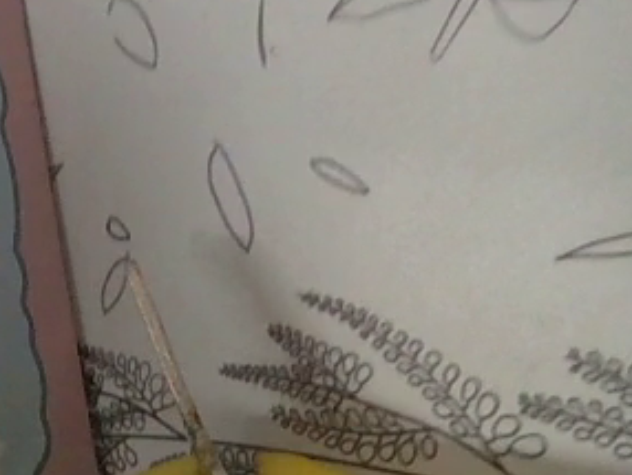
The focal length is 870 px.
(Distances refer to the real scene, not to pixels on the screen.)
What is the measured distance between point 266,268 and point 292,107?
19mm

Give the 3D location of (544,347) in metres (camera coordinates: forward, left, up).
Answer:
(0.089, -0.022, -0.011)

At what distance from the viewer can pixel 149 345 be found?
10.7 centimetres

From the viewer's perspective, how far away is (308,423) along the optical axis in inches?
3.90

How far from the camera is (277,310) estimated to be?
100 millimetres

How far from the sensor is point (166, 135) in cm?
10.4

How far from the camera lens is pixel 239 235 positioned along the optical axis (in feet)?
0.332

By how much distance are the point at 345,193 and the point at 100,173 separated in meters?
0.033

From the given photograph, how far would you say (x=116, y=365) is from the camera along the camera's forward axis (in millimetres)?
109

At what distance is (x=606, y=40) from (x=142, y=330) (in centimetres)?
6.2

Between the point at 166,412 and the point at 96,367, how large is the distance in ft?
0.038

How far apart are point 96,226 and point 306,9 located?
0.125ft

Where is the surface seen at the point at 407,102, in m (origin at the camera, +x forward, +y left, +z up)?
(0.093, -0.010, 0.014)

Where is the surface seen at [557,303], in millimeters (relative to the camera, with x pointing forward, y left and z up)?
(89, -24, -6)

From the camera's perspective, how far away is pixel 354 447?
9.7 cm

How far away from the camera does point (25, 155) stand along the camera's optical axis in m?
0.104

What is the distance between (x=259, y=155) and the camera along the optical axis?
100 millimetres

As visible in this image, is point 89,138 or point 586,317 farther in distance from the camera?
point 89,138

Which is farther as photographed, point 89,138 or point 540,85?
point 89,138

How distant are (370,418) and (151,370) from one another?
2.8 cm
